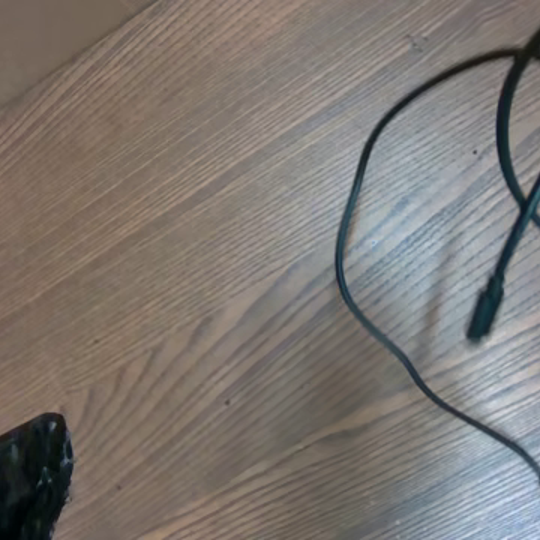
For the fingertips to be even with the small plug at pixel (489, 297), the arm must advance 24.2 cm.
To grasp the small plug at pixel (489, 297), the jaws have to slide right.
